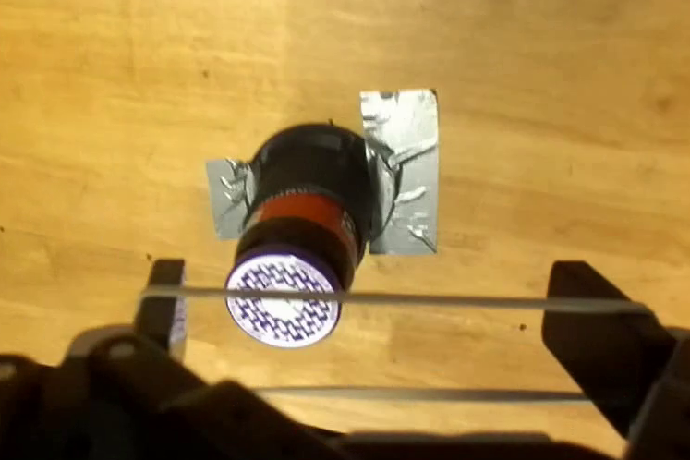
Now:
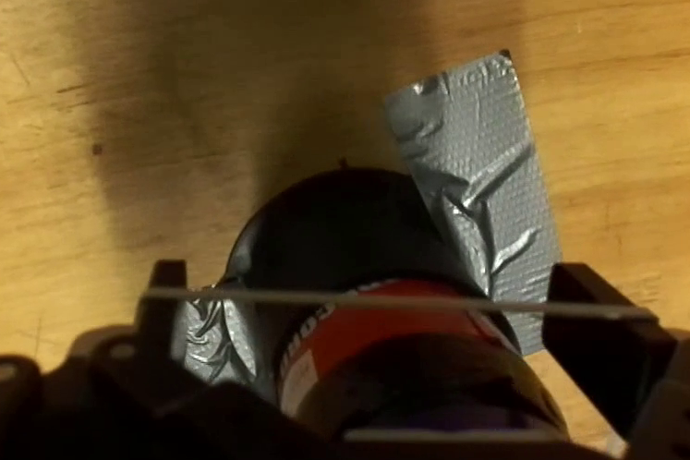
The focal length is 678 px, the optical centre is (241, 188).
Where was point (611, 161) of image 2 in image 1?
[477, 166]
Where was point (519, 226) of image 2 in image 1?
[417, 184]
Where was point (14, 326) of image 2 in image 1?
[139, 148]
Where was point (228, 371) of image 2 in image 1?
[241, 207]
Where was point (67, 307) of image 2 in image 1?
[169, 147]
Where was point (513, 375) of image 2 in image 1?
[338, 242]
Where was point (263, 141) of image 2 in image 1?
[292, 96]
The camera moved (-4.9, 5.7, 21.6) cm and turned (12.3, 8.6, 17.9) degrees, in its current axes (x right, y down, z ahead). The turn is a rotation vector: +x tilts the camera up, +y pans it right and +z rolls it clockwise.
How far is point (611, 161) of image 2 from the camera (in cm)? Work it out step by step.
In image 1: (477, 166)
Lens distortion: small
Without the rotation = (477, 166) rotated by (-12.3, -8.6, -17.9) degrees = (375, 255)
Disparity in x = 375 - 611 = -236 px
Pixels from centre = 375 - 241 = 134 px
Depth = (focal length * move right - pixels from centre * move ahead) / disparity = (678 * (-4.9) - 134 * 21.6) / (-236) = (-3322.2 - 2894.4) / (-236) = -6216.6 / (-236) = 26.3 cm
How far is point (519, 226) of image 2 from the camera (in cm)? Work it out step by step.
In image 1: (417, 184)
Lens distortion: small
Without the rotation = (417, 184) rotated by (-12.3, -8.6, -17.9) degrees = (328, 289)
Disparity in x = 328 - 519 = -191 px
Pixels from centre = 328 - 241 = 87 px
Depth = (focal length * move right - pixels from centre * move ahead) / disparity = (678 * (-4.9) - 87 * 21.6) / (-191) = (-3322.2 - 1879.2) / (-191) = -5201.4 / (-191) = 27.2 cm
